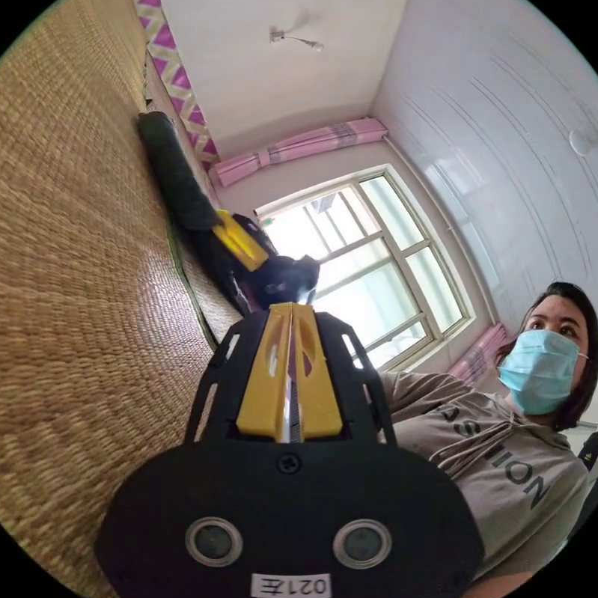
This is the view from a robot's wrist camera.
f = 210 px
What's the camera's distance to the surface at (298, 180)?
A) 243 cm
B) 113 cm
A
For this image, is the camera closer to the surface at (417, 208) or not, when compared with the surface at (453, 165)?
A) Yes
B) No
B
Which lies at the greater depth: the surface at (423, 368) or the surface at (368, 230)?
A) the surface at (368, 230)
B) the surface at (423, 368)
A
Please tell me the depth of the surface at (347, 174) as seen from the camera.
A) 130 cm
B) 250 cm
B
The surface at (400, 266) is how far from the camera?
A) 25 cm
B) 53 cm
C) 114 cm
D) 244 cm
D
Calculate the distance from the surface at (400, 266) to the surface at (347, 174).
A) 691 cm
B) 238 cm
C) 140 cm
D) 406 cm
C
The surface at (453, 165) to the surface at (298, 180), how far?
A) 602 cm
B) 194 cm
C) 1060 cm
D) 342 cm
B
